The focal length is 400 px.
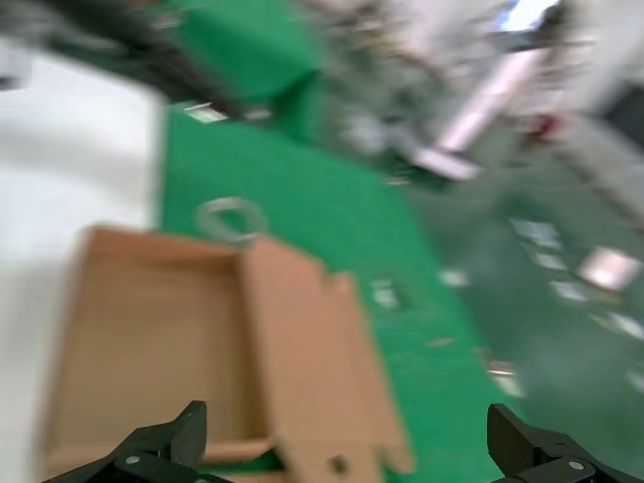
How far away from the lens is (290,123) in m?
1.680

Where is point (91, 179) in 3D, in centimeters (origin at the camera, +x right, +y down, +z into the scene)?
(-32.7, -9.0, 54.8)

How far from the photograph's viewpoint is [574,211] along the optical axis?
14.404 ft

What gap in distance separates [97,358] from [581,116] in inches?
240.45

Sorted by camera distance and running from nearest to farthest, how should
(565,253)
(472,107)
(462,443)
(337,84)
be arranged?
(462,443)
(472,107)
(565,253)
(337,84)

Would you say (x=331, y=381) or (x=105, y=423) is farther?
(x=331, y=381)

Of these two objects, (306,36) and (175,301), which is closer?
(175,301)

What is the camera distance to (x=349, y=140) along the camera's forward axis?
320.4cm

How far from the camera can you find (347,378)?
0.527 meters

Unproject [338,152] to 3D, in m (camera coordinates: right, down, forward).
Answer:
(0.107, -0.681, 2.935)

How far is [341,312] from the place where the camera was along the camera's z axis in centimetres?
61.6

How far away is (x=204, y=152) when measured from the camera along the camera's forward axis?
735 millimetres

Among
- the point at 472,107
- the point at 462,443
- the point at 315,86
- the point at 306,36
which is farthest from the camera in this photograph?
the point at 472,107

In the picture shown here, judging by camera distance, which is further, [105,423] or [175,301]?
[175,301]

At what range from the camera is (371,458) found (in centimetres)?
45.4

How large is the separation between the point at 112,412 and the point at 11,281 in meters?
0.174

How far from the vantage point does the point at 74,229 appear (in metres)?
0.479

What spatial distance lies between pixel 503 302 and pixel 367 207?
1953 millimetres

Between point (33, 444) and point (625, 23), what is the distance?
20.823ft

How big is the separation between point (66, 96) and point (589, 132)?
597.4 centimetres

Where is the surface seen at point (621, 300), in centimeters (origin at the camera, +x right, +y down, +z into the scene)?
(256.4, 48.7, 336.3)

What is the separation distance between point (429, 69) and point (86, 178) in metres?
5.785

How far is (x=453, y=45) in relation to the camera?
529.4 cm
